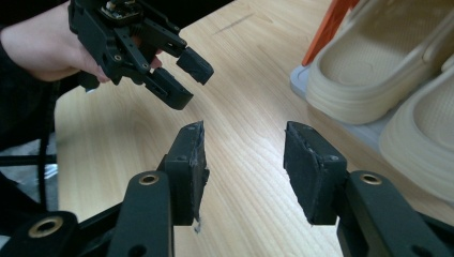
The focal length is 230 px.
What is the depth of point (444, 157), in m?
0.153
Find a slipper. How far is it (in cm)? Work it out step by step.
Location: (390, 48)
Edges: (344, 23), (419, 82)
Size in pixels = √((419 - 344)² + (82 - 23)²) = 95 px
Actual size ≈ 9.2 cm
Distance = focal length · actual size / size in pixels = 230 · 9.2 / 95 = 22.3 cm
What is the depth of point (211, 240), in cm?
22.0
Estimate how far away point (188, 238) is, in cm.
22.6
